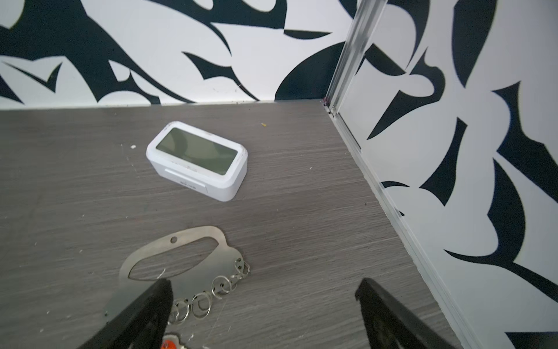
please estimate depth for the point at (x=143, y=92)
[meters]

I'd say 0.414 meters.

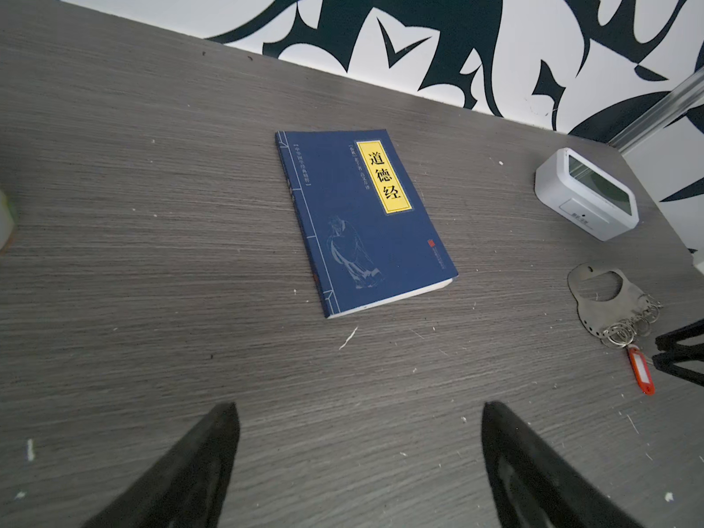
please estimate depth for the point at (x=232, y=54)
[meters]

I'd say 0.341 meters.

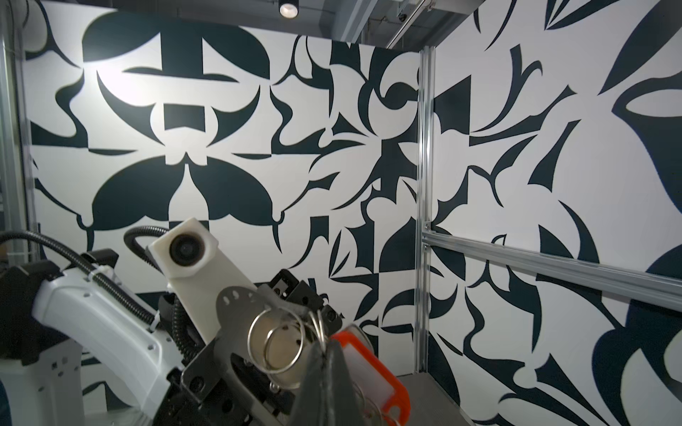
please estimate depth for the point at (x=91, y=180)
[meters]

I'd say 0.581 meters.

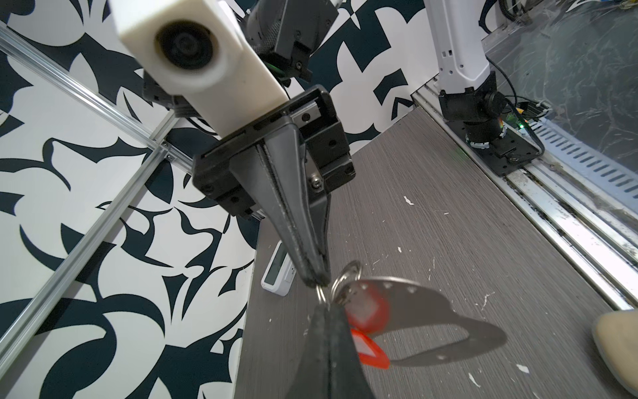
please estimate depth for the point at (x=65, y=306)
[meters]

I'd say 0.421 meters.

